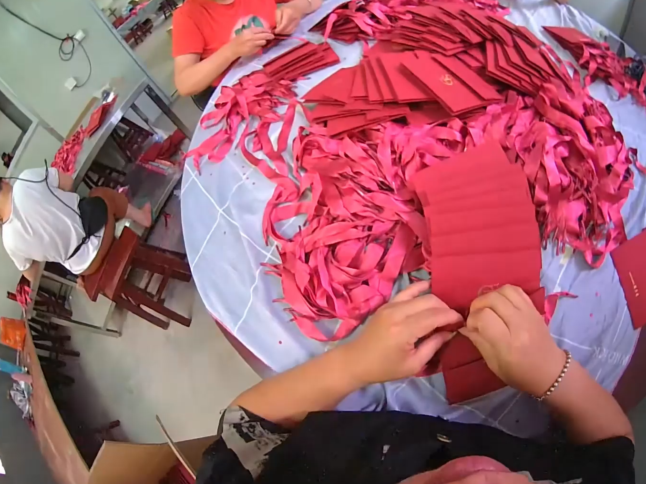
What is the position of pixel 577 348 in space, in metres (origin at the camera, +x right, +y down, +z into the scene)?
(0.349, 0.158, 0.275)

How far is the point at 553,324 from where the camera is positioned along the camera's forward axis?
306mm

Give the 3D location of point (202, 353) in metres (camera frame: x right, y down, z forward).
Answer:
(-0.665, 0.607, 1.422)

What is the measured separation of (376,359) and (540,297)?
20.0cm

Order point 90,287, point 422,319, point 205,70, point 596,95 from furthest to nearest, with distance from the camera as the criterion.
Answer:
point 90,287, point 205,70, point 596,95, point 422,319

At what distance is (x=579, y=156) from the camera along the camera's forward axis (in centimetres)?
31.5

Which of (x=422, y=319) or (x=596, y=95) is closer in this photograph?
(x=422, y=319)

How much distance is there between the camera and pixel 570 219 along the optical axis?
0.328m

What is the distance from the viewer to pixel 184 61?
2.485ft

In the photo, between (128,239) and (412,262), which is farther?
(128,239)

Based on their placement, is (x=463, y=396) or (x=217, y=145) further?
(x=217, y=145)

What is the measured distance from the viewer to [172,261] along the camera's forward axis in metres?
1.511

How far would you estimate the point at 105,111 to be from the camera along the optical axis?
51.76 inches

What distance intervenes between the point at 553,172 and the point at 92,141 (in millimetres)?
1988

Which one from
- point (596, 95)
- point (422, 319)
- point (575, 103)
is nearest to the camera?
point (422, 319)

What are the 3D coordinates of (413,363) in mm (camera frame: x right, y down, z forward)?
(90, 126, 273)

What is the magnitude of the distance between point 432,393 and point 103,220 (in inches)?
59.24

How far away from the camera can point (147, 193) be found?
185.6 centimetres

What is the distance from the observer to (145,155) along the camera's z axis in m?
1.927

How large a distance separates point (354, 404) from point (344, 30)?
32.23 inches

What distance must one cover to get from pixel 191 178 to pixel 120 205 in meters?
1.168

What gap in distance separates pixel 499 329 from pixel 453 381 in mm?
127

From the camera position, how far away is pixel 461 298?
1.029 ft
